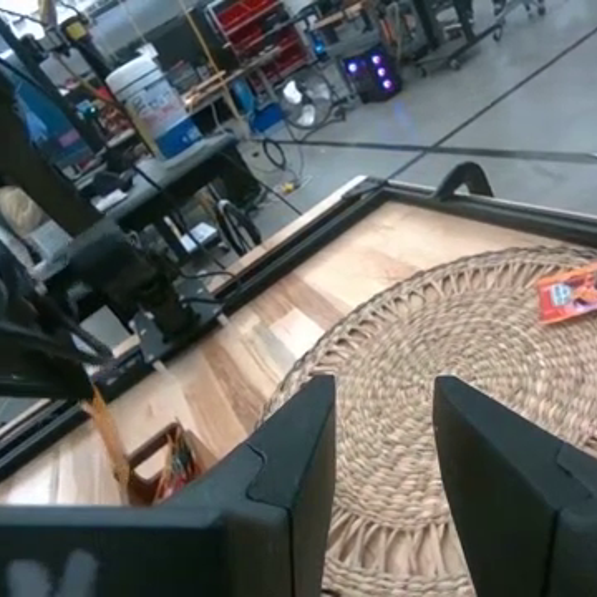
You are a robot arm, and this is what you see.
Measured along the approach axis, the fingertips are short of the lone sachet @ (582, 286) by 328 millimeters.
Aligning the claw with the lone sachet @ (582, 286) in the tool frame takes 195 millimeters to the right and 88 millimeters down.
